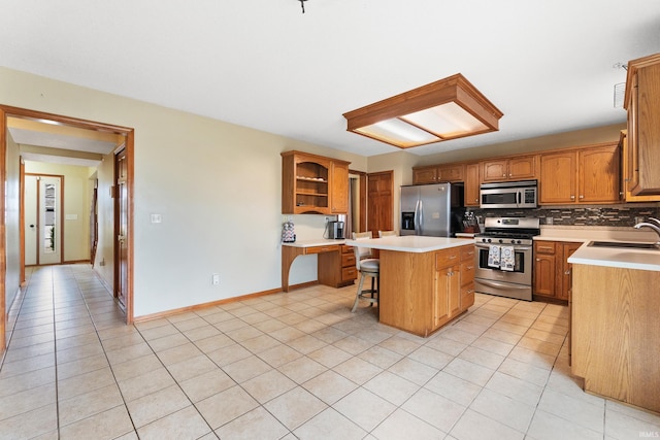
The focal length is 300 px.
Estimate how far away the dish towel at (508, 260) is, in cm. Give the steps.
Edges: (507, 246), (507, 271)
Real span ≈ 35.5 cm
Span in pixels = 271 − 246 = 25 px
Distance from the camera = focal length × real span ÷ span in pixels = 300 × 35.5 ÷ 25 = 426.0 cm
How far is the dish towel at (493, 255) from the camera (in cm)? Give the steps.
Edges: (494, 245), (494, 267)
Real span ≈ 31.9 cm
Span in pixels = 267 − 245 = 22 px
Distance from the camera = focal length × real span ÷ span in pixels = 300 × 31.9 ÷ 22 = 435.0 cm
